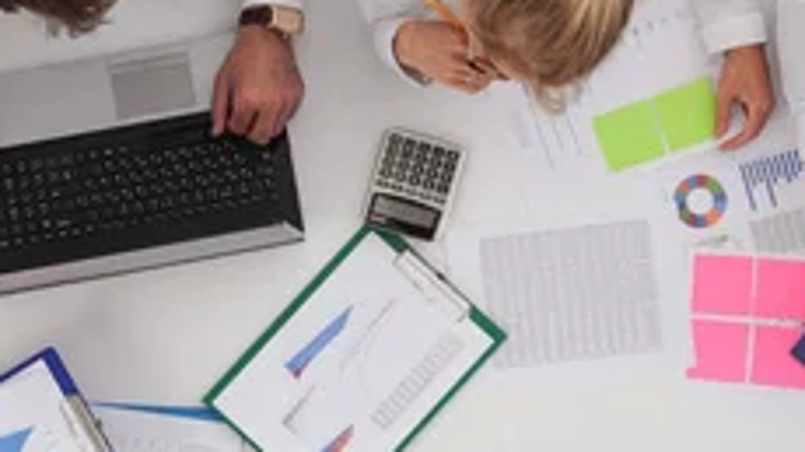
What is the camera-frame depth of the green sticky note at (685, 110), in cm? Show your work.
Edge pixels: (682, 83), (699, 146)
Physical span parallel to the image plane ≈ 8.1 cm
Span in pixels = √((699 - 682)² + (146 - 83)²) = 65 px
Focal length ≈ 1580 px
Distance = focal length × physical span / span in pixels = 1580 × 8.1 / 65 = 196.9 cm
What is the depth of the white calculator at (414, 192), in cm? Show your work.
Edge pixels: (425, 133), (398, 233)
Physical span parallel to the image plane ≈ 12.7 cm
Span in pixels = √((425 - 398)² + (233 - 133)²) = 104 px
Distance = focal length × physical span / span in pixels = 1580 × 12.7 / 104 = 192.9 cm
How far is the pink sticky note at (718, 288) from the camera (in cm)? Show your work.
Edge pixels: (690, 284), (753, 284)
Physical span parallel to the image plane ≈ 7.8 cm
Span in pixels = 753 - 690 = 63 px
Distance = focal length × physical span / span in pixels = 1580 × 7.8 / 63 = 195.6 cm
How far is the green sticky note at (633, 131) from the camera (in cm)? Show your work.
Edge pixels: (597, 146), (661, 127)
Physical span parallel to the image plane ≈ 8.1 cm
Span in pixels = √((661 - 597)² + (146 - 127)²) = 67 px
Distance = focal length × physical span / span in pixels = 1580 × 8.1 / 67 = 191.0 cm
